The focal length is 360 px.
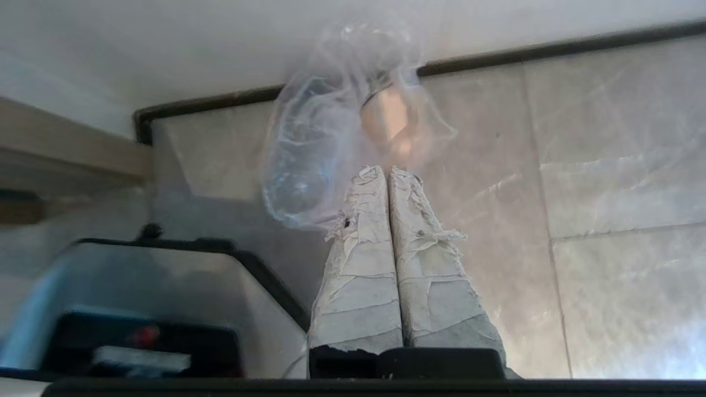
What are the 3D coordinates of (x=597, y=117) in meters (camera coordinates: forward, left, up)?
(0.670, -0.458, 0.156)

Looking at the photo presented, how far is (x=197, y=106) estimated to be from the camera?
75.5 cm

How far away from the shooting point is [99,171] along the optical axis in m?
0.640

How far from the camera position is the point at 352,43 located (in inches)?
23.01

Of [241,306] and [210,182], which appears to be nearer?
[241,306]

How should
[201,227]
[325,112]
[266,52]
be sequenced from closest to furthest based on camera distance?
[325,112], [266,52], [201,227]

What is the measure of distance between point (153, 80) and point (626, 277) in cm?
92.4

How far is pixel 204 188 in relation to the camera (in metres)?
0.738

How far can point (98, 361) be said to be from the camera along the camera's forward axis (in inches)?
19.70

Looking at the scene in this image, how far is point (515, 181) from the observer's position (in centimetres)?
67.6

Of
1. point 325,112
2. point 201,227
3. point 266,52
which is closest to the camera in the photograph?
point 325,112

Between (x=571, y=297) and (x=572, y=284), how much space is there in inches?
0.91

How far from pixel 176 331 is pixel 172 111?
0.478 meters

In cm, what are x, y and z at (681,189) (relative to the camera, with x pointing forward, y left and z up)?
(64.4, -59.3, 2.0)

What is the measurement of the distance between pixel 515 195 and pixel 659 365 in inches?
15.08

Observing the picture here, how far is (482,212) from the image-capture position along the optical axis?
26.66 inches

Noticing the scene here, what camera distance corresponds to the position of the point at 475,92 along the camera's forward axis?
69.8cm

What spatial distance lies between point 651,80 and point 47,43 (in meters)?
1.002

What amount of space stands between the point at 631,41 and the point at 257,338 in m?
0.843

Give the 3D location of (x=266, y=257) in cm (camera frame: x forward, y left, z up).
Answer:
(71.8, 17.8, -11.6)

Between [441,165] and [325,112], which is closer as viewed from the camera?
[325,112]

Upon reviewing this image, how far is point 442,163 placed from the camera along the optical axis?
0.693 m

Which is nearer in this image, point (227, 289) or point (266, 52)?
point (227, 289)
